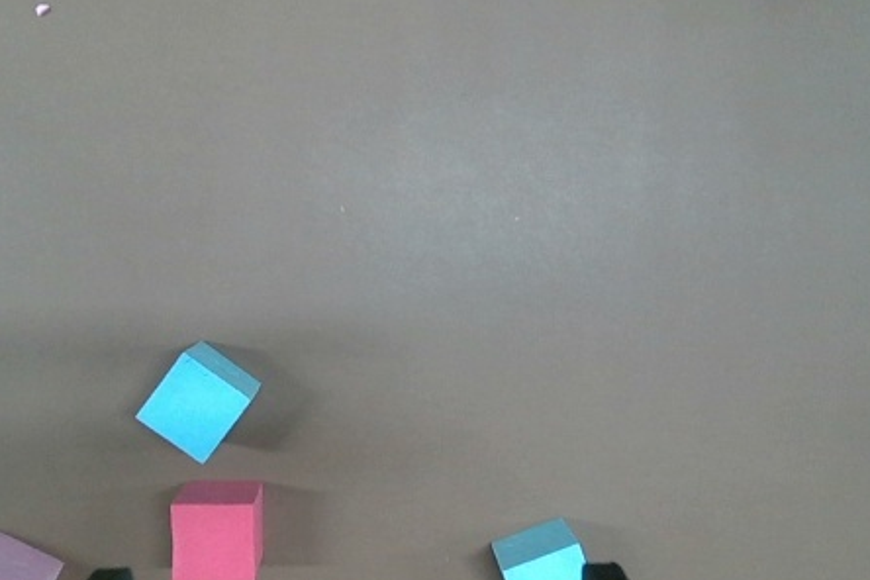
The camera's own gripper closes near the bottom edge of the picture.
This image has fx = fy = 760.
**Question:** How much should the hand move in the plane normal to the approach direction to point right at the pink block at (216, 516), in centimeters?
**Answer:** 12.6 cm left, then 14.1 cm down

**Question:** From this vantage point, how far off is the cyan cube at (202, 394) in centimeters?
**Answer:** 53.6 cm

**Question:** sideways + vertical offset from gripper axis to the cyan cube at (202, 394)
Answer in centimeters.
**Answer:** 13.2 cm left, then 5.1 cm down

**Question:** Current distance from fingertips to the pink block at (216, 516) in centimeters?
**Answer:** 41.5 cm

